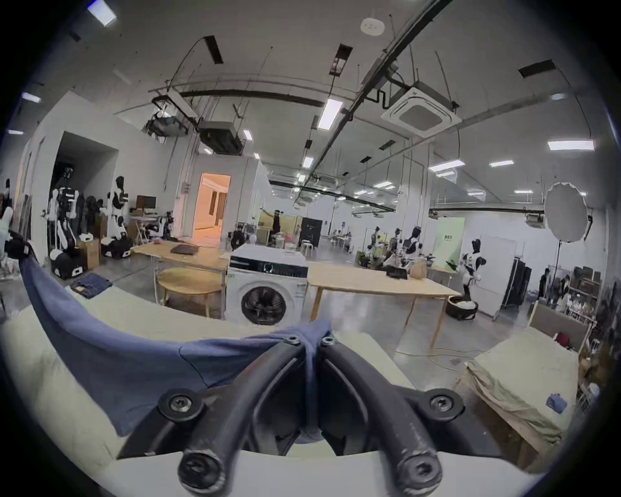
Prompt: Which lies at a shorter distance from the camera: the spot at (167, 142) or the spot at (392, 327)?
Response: The spot at (392, 327).

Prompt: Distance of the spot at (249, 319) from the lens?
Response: 1.33 m.

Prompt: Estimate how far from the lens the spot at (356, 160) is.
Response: 8.85 m.

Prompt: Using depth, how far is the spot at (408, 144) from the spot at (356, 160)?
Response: 3.55 m.

